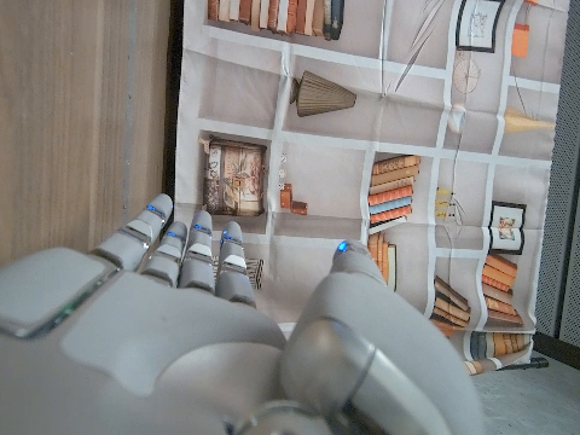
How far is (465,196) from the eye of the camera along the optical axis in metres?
0.657

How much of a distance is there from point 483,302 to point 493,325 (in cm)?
5.7

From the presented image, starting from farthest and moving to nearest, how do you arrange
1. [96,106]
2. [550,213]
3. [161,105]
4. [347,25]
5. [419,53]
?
[550,213], [419,53], [347,25], [161,105], [96,106]

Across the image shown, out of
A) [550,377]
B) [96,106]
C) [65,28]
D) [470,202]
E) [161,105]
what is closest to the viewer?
[65,28]

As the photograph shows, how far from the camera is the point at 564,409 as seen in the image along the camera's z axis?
0.919 meters

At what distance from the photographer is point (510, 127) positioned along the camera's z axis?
2.220 feet

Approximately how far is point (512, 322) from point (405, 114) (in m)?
0.508

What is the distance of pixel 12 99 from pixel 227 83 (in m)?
0.422

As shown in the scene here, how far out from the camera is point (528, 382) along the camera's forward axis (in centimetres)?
102.7

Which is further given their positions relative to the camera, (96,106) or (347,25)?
(347,25)

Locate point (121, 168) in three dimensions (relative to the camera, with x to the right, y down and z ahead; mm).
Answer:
(-165, -44, 240)

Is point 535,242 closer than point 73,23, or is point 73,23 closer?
point 73,23

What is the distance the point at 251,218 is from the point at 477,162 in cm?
51.4

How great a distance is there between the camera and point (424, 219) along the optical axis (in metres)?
0.627

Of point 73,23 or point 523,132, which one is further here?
point 523,132

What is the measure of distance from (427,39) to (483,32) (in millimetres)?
136

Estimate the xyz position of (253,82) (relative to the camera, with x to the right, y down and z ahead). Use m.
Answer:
(-0.071, -0.229, 0.494)

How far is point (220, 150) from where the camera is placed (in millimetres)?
490

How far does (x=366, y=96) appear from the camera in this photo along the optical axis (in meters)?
0.568

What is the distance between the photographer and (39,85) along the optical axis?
0.376ft

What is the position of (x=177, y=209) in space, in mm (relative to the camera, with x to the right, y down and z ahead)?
(-208, -13, 464)

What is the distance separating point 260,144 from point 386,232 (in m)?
0.312

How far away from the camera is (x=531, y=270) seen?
717 millimetres
